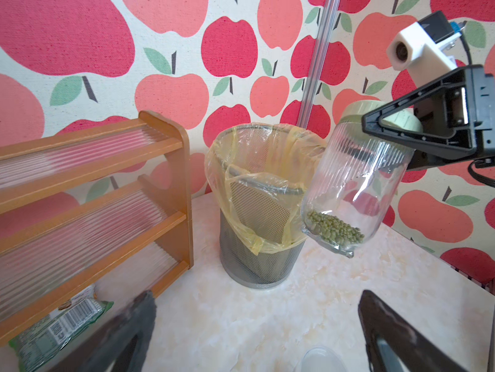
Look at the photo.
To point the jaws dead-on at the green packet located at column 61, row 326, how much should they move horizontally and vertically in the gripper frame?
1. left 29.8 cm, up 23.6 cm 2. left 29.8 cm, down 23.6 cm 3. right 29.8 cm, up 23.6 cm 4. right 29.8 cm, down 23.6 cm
2
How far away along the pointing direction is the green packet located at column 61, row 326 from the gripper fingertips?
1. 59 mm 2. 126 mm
2
